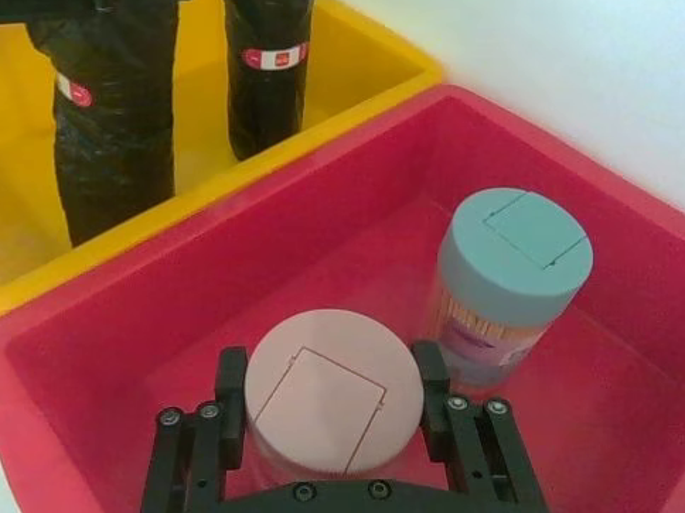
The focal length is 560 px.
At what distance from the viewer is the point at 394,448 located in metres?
0.143

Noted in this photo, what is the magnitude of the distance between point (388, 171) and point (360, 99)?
0.232 feet

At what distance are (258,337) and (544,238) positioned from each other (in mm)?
127

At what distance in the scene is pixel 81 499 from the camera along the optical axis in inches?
5.43

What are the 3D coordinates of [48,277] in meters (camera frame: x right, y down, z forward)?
(-0.096, 0.007, 0.175)

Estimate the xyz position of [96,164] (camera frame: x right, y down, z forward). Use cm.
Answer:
(-9.9, -3.7, 21.6)

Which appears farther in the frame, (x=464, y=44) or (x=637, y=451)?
(x=464, y=44)

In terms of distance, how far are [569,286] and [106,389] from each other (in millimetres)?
173

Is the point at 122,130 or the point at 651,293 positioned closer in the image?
the point at 122,130

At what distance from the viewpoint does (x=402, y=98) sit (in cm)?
26.6

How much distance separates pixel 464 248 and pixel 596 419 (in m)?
0.110

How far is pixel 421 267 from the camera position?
28.4 cm

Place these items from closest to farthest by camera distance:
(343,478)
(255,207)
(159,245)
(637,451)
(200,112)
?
(343,478) < (159,245) < (255,207) < (637,451) < (200,112)

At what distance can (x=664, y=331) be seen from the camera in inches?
9.83

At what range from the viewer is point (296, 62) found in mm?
268

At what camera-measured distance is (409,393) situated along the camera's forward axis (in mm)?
151

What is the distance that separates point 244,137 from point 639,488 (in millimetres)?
238

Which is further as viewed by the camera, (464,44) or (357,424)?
(464,44)

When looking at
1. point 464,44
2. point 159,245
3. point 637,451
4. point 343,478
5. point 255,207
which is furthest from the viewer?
point 464,44

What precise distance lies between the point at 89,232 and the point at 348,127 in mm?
125

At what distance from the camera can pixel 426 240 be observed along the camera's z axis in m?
0.295

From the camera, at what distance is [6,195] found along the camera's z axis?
0.930 ft

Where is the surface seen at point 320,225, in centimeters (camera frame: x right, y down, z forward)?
(-1.0, -1.4, 25.7)
